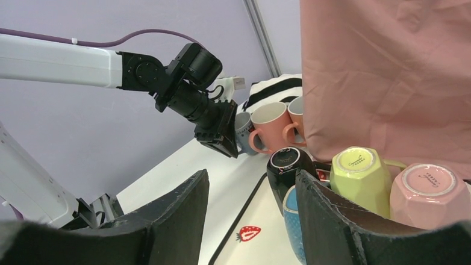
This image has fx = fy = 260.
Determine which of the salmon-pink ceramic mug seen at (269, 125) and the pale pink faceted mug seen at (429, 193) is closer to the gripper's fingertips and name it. The pale pink faceted mug
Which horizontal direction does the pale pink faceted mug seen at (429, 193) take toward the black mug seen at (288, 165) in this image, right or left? Left
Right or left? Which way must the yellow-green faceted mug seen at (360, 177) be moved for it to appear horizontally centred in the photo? Left
